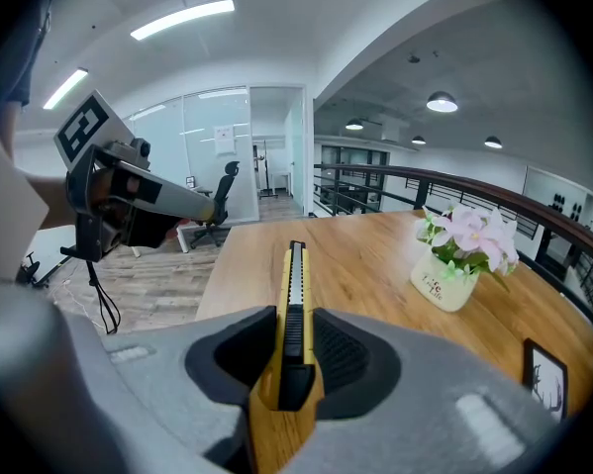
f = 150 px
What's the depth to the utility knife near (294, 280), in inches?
approximately 5.1 inches
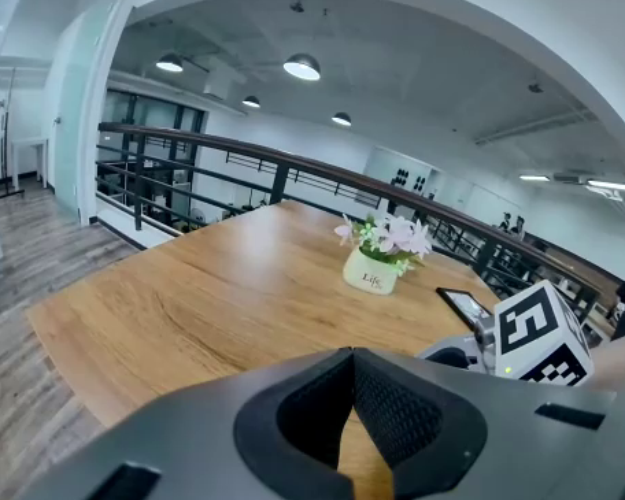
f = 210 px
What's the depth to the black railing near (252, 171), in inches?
approximately 256.1 inches
